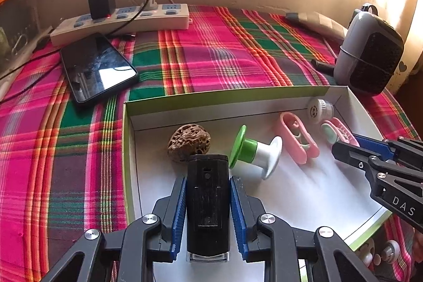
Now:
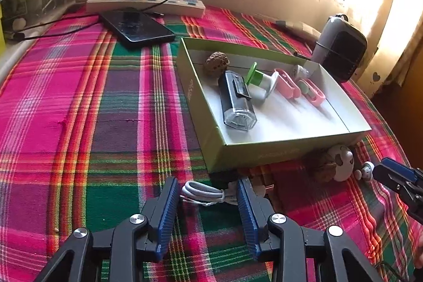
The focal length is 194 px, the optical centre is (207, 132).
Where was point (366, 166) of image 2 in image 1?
[389, 246]
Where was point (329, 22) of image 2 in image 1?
[356, 18]
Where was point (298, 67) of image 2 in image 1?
[318, 102]
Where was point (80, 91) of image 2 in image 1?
[31, 190]
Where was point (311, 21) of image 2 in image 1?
[328, 10]
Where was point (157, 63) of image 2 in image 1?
[108, 137]
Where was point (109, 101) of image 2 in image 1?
[55, 209]
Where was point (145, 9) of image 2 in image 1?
[114, 31]
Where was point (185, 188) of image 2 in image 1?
out of view
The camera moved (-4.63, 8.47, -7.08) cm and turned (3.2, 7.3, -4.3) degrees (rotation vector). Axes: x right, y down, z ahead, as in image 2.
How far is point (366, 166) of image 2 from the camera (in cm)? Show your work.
Same point in image 1: (389, 246)
Lens distortion: too large to triangulate
Depth by eye ≈ 17.9 cm
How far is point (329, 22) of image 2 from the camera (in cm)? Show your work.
Same point in image 1: (356, 18)
Lens distortion: too large to triangulate
Depth by eye ≈ 27.4 cm
